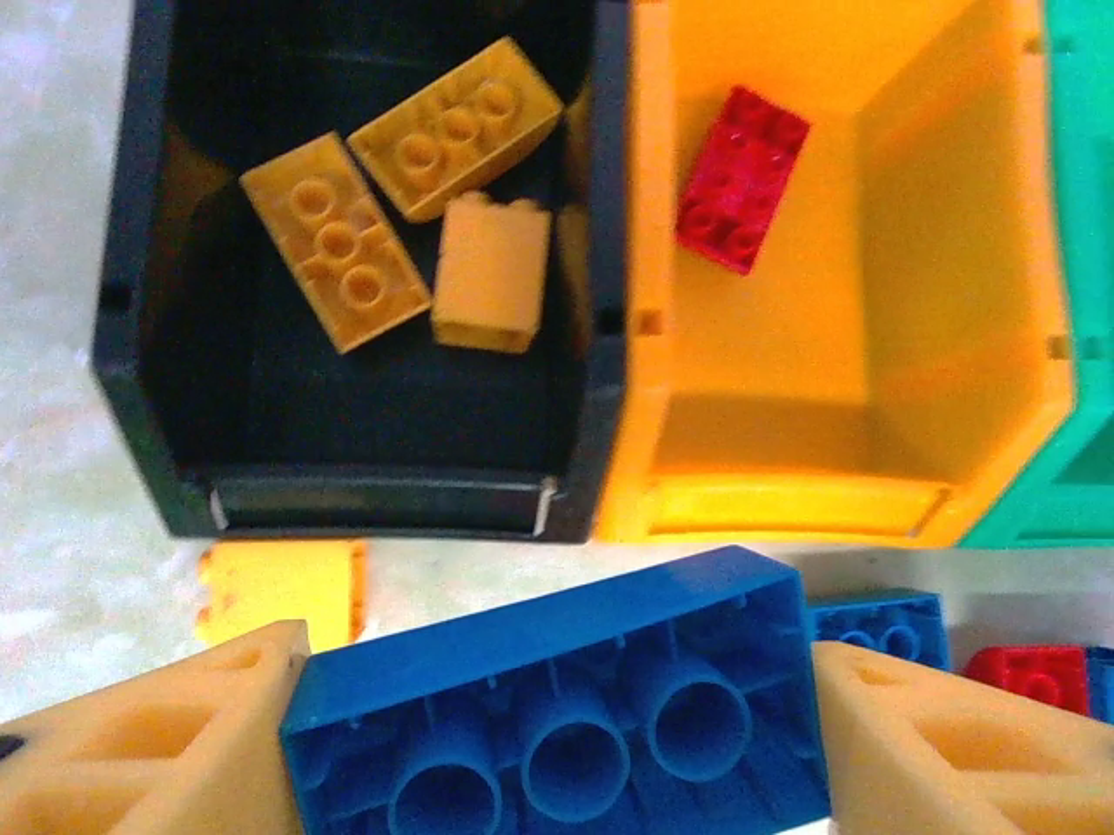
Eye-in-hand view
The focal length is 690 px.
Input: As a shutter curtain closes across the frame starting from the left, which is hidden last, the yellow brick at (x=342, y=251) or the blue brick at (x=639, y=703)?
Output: the blue brick
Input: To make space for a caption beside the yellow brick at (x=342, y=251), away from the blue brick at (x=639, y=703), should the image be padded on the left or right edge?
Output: left
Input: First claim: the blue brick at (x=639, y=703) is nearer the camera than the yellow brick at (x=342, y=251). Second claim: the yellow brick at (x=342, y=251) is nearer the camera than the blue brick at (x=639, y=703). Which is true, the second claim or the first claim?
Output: the first claim
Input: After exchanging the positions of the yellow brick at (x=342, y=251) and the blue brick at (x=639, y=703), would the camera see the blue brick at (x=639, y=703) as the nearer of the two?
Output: no
